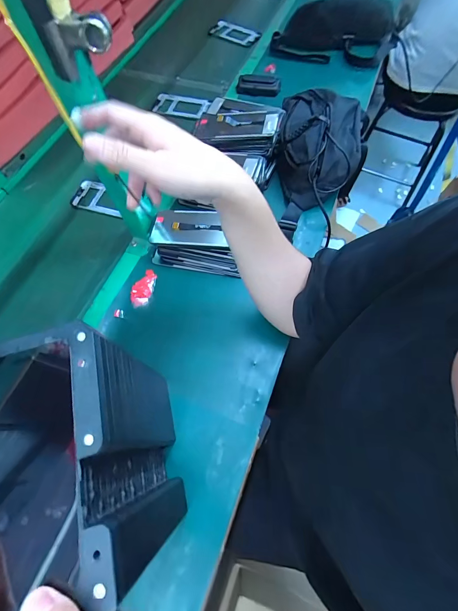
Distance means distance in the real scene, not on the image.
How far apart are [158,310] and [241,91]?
0.60m

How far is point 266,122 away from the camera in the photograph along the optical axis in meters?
0.54

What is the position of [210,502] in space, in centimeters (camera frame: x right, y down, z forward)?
(-2.6, 26.5, 40.5)

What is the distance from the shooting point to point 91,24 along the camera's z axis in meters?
0.26

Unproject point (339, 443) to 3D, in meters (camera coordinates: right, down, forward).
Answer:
(0.119, 0.148, 0.325)

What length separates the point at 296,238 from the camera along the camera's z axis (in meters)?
0.56

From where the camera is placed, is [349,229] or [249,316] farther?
[349,229]

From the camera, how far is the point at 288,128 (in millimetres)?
572

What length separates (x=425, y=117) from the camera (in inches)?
46.69

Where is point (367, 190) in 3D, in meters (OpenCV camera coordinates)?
(0.751, -0.632, 1.608)

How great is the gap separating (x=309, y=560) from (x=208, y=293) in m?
0.40

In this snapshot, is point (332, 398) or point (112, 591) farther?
point (332, 398)

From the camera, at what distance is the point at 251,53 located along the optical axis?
2.824ft

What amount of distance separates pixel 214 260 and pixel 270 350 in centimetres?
18.2

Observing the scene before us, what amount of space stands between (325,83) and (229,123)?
42.6cm

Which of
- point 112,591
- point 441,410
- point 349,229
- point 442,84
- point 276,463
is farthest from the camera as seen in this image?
point 349,229

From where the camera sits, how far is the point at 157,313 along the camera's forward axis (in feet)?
1.69

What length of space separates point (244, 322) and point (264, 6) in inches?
48.36

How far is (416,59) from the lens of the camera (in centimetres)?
103.4

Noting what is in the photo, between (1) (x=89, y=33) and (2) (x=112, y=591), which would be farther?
(1) (x=89, y=33)

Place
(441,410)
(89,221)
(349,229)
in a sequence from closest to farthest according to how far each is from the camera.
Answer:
(441,410) < (89,221) < (349,229)

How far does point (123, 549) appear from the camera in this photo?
0.20 metres

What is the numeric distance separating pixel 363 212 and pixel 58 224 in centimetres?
147.3
